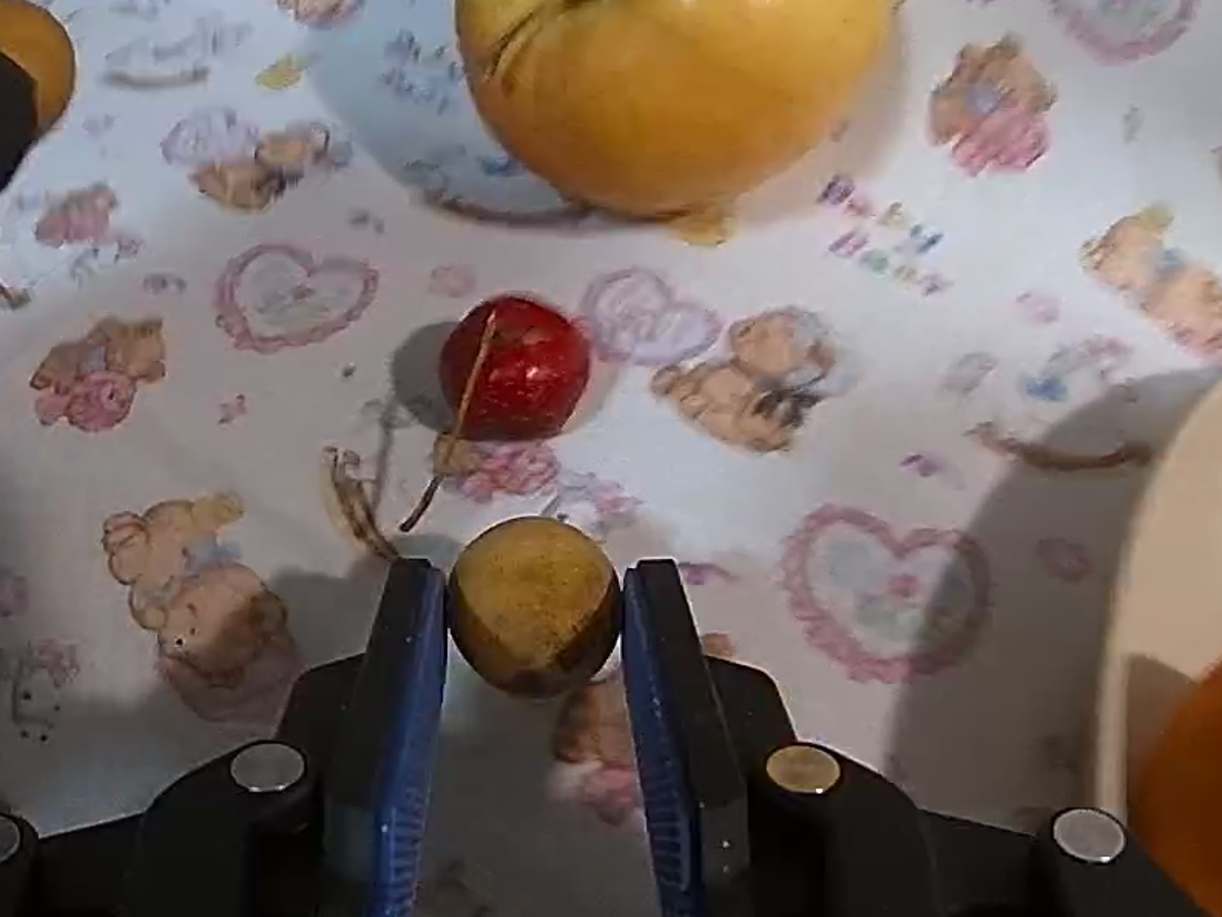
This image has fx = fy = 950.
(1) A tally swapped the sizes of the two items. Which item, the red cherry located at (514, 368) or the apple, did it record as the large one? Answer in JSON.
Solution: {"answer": "the red cherry"}
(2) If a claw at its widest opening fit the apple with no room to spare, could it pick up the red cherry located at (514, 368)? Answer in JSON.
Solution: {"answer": "yes"}
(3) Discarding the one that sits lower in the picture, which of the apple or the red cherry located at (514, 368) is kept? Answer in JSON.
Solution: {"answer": "the apple"}
